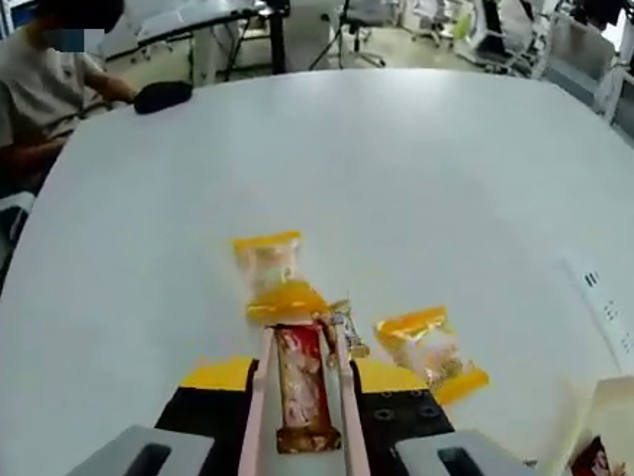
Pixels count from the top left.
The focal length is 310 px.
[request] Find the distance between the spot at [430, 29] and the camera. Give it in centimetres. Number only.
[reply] 323.1
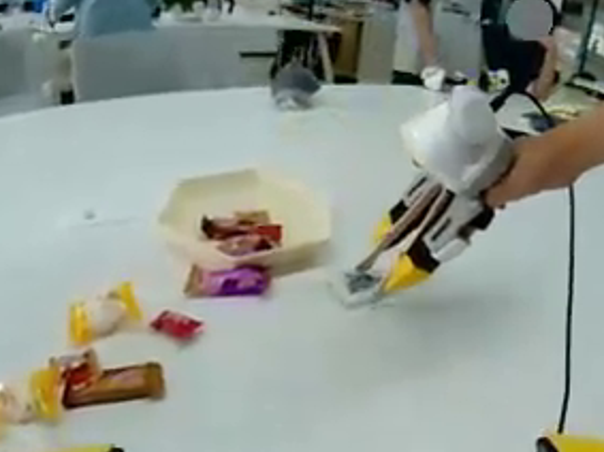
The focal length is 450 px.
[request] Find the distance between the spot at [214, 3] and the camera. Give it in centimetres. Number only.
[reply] 295.6
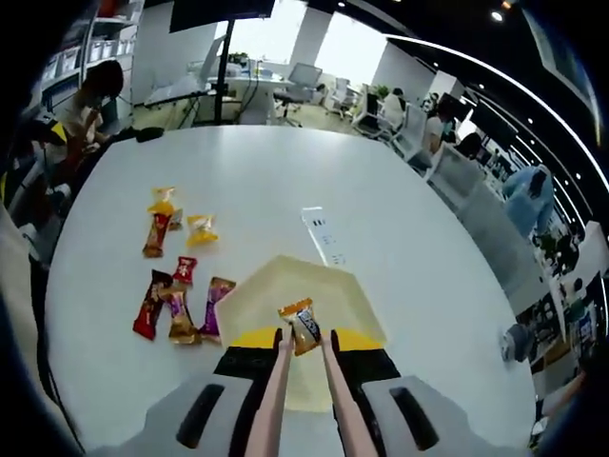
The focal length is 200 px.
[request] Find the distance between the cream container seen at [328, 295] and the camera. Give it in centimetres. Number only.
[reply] 28.2
